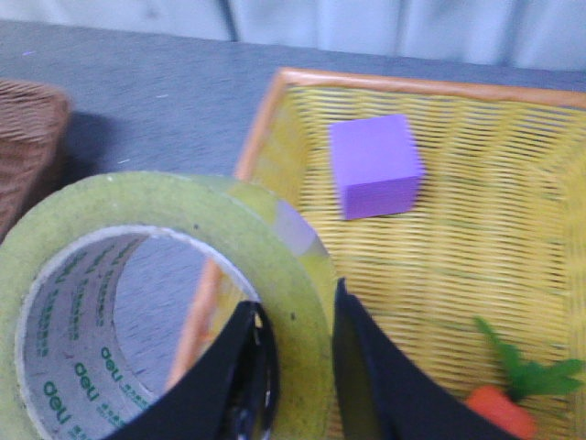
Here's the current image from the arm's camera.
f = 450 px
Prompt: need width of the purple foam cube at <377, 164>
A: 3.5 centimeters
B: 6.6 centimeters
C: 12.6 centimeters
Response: B

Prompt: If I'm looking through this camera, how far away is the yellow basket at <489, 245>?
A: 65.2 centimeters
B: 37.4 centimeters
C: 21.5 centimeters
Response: B

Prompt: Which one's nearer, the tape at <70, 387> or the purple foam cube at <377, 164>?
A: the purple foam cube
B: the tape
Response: B

